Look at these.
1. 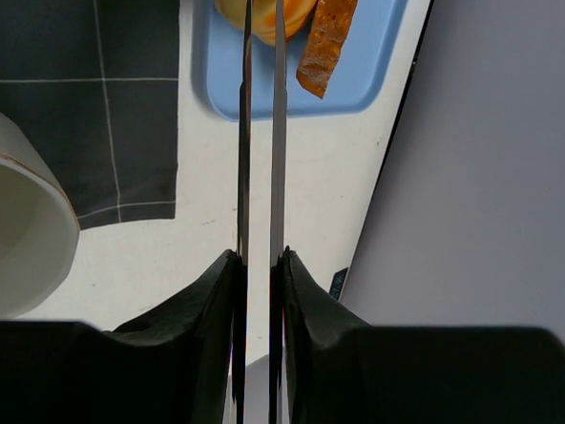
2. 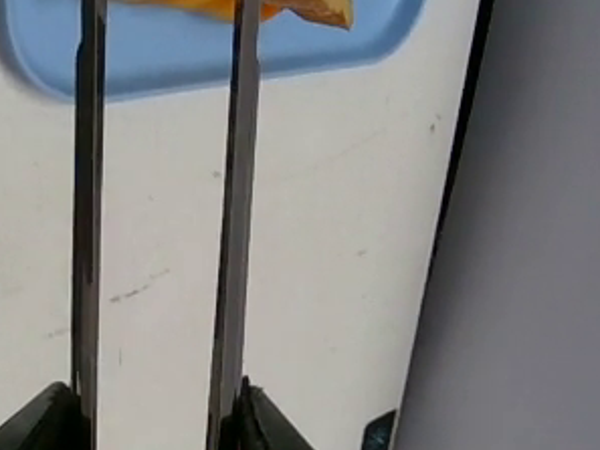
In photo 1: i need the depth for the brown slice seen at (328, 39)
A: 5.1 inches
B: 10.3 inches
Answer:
B
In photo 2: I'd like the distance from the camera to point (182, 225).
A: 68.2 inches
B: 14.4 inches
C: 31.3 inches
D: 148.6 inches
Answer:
B
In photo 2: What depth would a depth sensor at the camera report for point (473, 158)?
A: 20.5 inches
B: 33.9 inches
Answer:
A
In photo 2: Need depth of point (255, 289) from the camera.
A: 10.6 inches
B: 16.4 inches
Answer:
B
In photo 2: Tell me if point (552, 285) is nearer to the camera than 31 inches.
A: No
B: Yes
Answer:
B
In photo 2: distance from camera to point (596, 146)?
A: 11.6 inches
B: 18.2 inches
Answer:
B
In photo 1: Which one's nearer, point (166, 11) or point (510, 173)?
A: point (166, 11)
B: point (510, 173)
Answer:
A
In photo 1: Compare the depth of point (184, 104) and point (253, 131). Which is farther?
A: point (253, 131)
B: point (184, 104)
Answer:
A
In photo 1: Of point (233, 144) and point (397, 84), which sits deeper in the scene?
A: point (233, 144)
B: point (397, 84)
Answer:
B
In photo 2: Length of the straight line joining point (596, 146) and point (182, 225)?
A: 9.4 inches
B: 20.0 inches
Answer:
A
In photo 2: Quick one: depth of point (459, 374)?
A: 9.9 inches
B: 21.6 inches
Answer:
B
